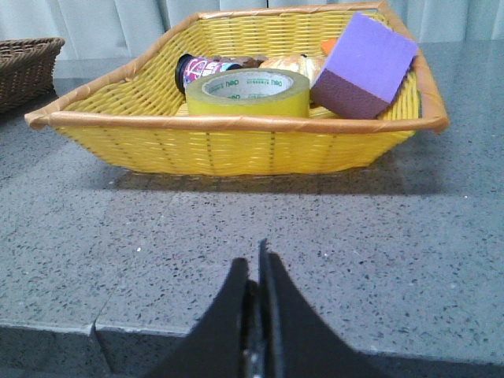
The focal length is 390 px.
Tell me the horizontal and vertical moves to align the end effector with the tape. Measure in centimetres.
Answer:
0.7 cm to the left; 1.8 cm up
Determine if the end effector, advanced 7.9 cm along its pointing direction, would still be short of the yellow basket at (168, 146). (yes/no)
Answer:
yes
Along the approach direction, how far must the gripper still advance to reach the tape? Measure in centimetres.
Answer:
~30.0 cm
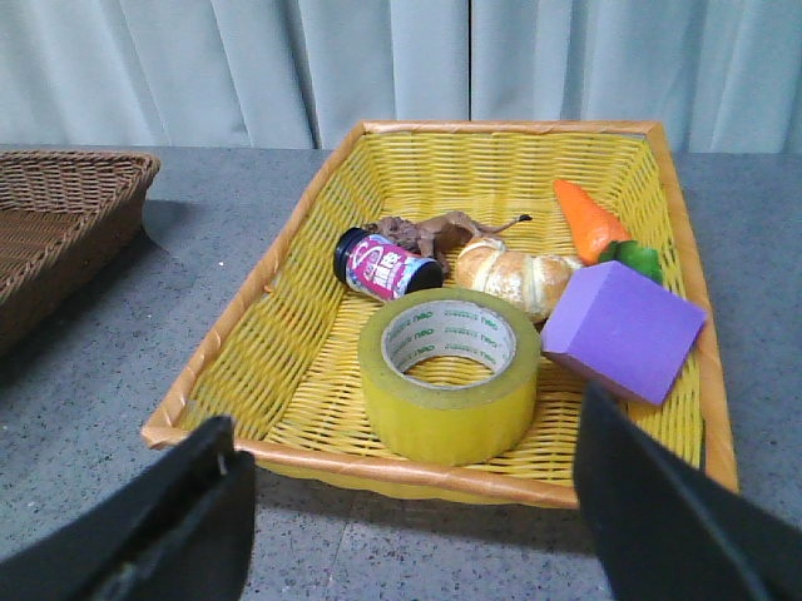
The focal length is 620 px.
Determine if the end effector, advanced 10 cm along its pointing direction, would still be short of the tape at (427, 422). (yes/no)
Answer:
yes
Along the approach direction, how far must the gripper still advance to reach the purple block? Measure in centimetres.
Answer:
~21.3 cm
